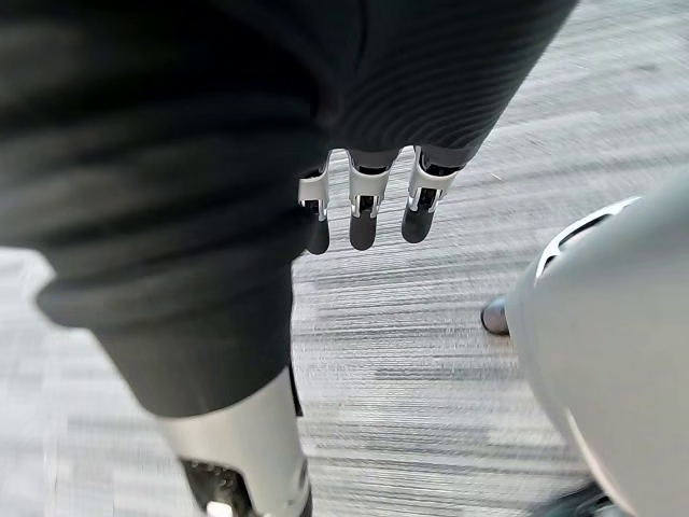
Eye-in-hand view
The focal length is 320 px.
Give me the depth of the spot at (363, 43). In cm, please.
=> 5.0 cm.
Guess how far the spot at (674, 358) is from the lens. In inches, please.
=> 5.3 in.
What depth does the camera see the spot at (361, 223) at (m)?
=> 0.179 m.
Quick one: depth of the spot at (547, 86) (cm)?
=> 53.1 cm.
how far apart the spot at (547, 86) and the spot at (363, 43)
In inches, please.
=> 25.6 in.
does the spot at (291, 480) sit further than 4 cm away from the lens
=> Yes.
